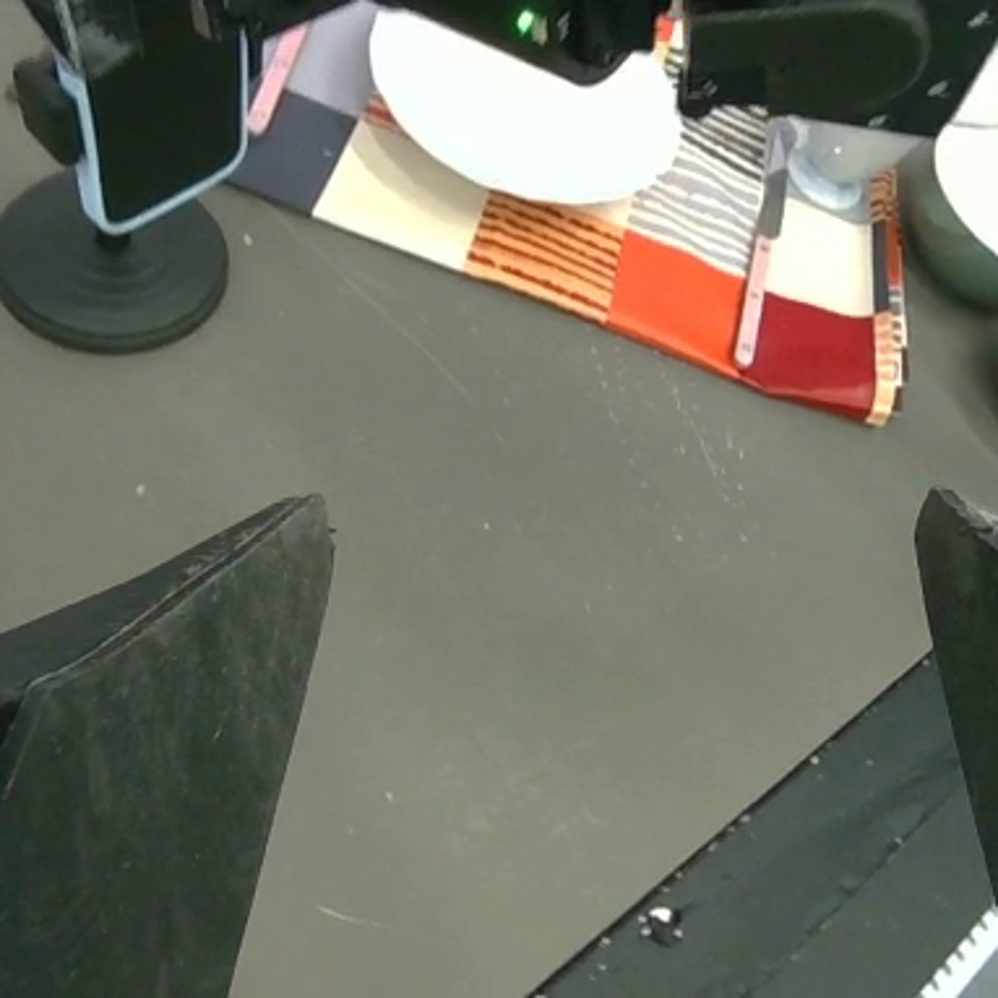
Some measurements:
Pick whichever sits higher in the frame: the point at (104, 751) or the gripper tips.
the gripper tips

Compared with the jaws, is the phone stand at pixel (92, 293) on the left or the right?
left

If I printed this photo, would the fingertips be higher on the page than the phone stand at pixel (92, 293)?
no

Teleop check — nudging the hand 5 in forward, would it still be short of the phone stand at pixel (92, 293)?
yes

